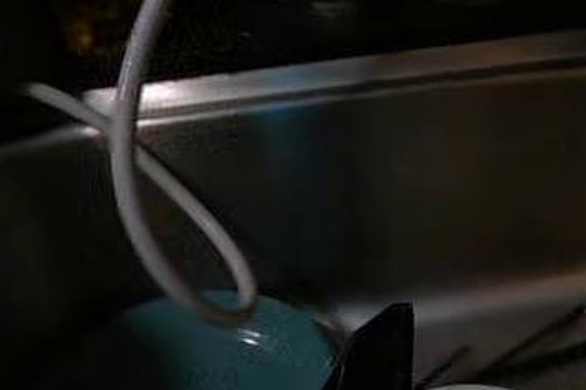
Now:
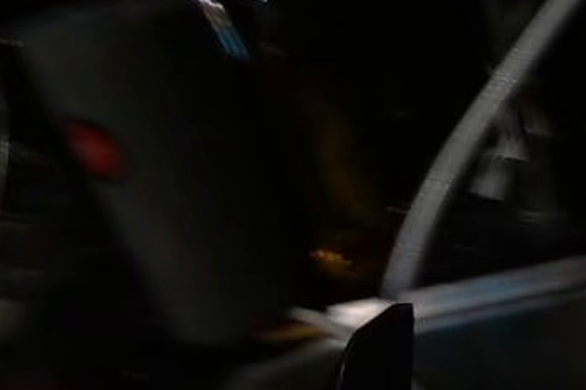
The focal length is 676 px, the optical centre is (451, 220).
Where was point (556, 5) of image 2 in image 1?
out of view
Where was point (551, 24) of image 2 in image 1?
out of view
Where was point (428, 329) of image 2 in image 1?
[195, 117]
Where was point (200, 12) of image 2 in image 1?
out of view
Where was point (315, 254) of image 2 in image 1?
[58, 23]
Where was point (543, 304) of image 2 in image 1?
[326, 101]
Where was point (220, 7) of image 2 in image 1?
out of view
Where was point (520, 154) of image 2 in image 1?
out of view
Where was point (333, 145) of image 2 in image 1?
out of view
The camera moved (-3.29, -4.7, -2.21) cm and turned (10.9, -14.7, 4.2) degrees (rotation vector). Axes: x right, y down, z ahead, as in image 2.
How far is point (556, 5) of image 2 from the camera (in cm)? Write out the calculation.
In image 1: out of view, so can't triangulate
Depth ≈ 35.6 cm
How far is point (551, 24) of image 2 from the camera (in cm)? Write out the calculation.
In image 1: out of view, so can't triangulate
Depth ≈ 35.8 cm
